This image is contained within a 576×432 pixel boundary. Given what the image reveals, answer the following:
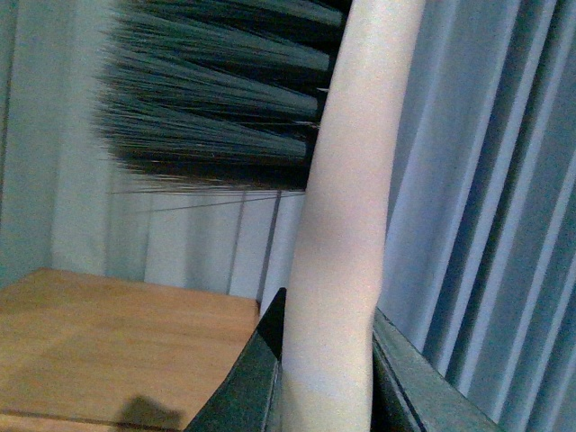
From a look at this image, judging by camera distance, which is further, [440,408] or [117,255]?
[117,255]

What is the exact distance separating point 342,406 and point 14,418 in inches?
19.01

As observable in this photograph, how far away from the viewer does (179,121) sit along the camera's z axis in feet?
0.330

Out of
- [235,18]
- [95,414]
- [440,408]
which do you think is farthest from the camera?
[95,414]

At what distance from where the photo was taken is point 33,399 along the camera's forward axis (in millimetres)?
418

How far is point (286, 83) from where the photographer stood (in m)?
0.100

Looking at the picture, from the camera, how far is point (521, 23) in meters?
0.703

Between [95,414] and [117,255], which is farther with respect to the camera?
[117,255]

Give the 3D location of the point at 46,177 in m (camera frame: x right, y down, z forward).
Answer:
(-0.481, -0.084, 0.707)

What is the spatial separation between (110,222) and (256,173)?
0.747 metres

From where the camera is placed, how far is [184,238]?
78.2 cm

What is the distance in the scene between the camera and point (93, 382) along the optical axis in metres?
0.468

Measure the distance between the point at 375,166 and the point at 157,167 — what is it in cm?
6.3

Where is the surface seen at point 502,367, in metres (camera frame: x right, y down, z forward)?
(0.512, 0.353, 0.847)

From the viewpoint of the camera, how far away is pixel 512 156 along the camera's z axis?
0.765 m

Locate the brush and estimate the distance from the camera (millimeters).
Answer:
(225, 81), 100 millimeters

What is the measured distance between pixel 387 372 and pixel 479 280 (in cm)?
86.4

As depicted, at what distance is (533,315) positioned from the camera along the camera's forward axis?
856 millimetres
